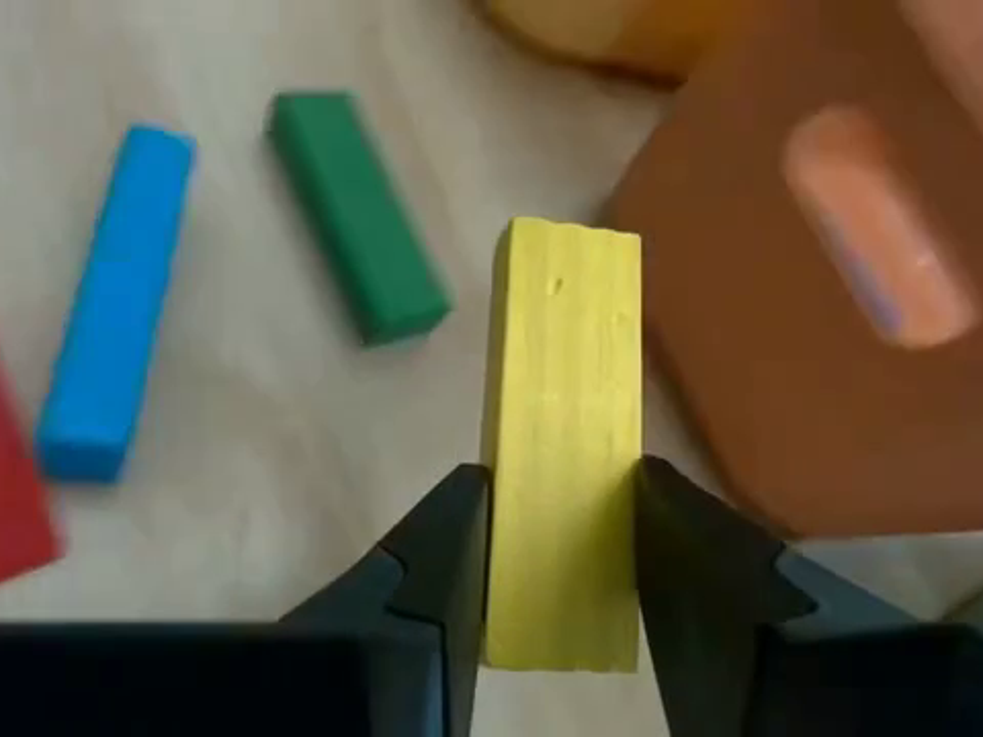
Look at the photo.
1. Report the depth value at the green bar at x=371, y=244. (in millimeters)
177 mm
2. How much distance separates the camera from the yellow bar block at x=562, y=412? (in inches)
4.1 in
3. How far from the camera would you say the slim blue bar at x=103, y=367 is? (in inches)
4.9 in
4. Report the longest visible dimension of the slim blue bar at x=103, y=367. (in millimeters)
78 mm
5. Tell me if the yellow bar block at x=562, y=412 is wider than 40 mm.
No
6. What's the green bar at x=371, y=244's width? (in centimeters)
2.4 cm
